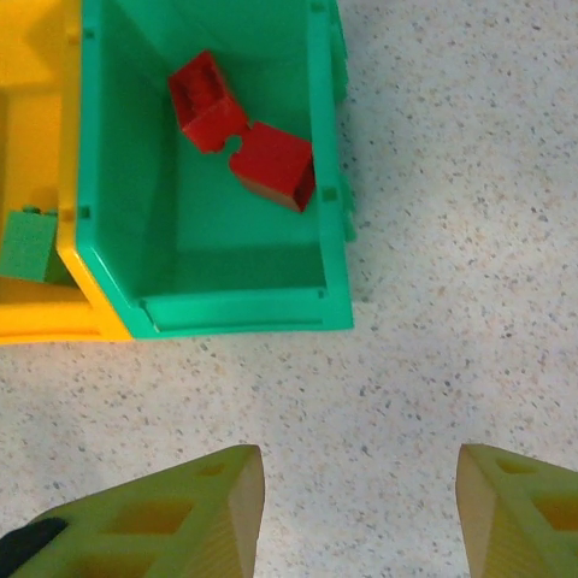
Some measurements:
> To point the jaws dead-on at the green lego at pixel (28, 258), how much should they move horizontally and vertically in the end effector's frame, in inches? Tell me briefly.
The gripper should go 7.3 inches left and 1.0 inches down.
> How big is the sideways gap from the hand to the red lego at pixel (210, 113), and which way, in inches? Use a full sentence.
Lining my fingers up with the red lego at pixel (210, 113) takes a sideways move of 3.0 inches left.
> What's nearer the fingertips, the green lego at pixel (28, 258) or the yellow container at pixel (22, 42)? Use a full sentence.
Of the yellow container at pixel (22, 42) and the green lego at pixel (28, 258), the fingertips are closer to the green lego.
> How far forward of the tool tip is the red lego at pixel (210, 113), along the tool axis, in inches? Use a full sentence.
The approach-axis offset between the TCP and the red lego at pixel (210, 113) is 7.4 inches.
